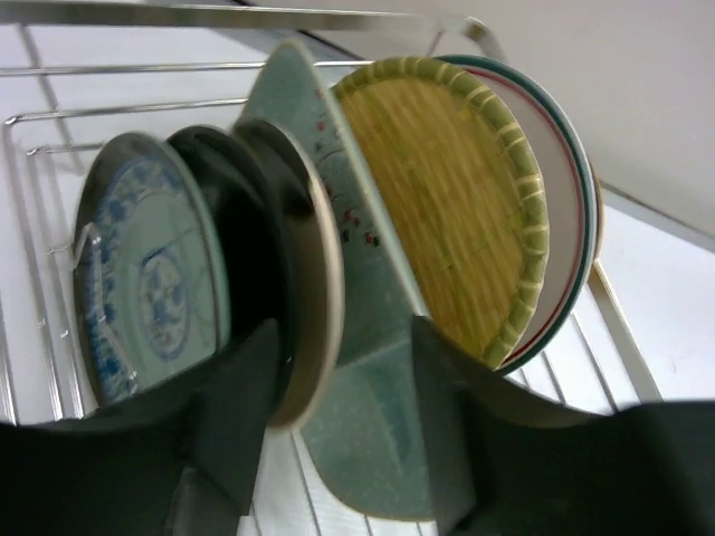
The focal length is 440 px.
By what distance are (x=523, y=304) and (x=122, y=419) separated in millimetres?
154

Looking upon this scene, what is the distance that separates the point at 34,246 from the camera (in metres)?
0.262

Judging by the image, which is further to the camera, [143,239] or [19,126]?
[19,126]

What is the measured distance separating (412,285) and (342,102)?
0.412ft

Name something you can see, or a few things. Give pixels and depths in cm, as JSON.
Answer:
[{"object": "pale green rectangular plate", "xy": [374, 369], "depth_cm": 18.1}, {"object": "woven yellow-green plate", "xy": [447, 195], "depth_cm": 20.3}, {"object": "teal patterned plate", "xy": [141, 274], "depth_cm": 21.8}]

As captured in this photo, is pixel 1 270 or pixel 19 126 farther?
pixel 19 126

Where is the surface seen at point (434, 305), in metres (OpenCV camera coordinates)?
(0.035, 0.016, 0.210)

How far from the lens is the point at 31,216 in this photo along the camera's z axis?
0.267 metres

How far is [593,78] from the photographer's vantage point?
0.387 m

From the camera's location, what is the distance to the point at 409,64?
20.9 cm

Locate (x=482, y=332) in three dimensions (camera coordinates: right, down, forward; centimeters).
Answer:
(5.4, 2.7, 19.4)

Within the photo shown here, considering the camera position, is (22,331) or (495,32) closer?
(22,331)

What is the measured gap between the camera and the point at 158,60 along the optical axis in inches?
13.11

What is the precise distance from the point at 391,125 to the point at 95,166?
147 millimetres

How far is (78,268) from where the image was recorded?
0.240 m

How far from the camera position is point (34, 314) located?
0.823ft

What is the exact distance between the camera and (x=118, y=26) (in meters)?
0.218

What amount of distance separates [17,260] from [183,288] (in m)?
0.143
